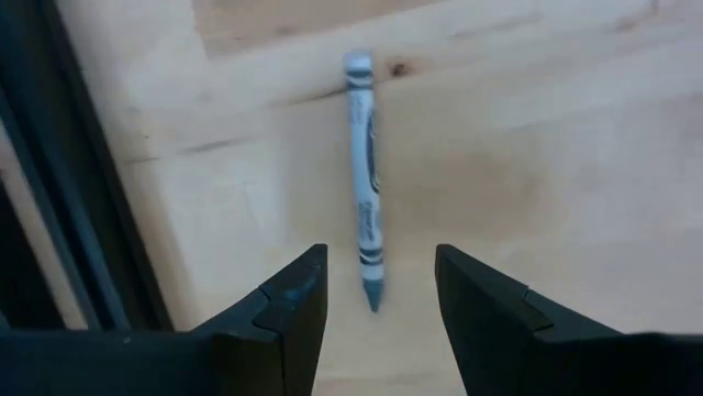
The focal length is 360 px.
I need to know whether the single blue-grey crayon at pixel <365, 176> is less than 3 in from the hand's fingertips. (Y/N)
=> Y
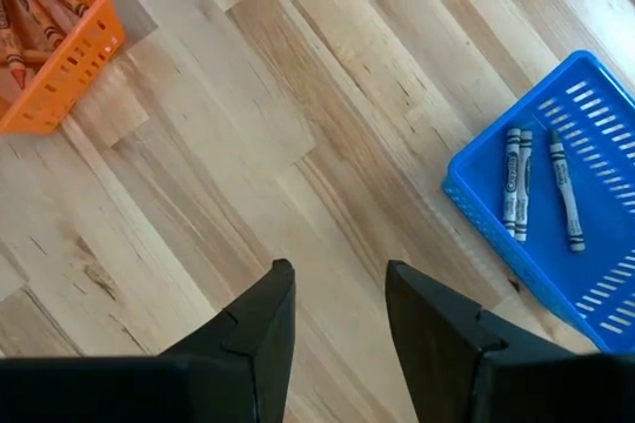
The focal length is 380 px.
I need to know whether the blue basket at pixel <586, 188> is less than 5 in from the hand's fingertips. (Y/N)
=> N
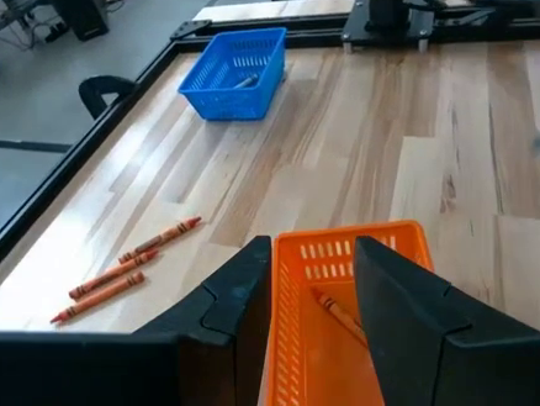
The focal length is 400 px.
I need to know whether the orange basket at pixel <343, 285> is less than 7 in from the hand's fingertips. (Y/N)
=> N
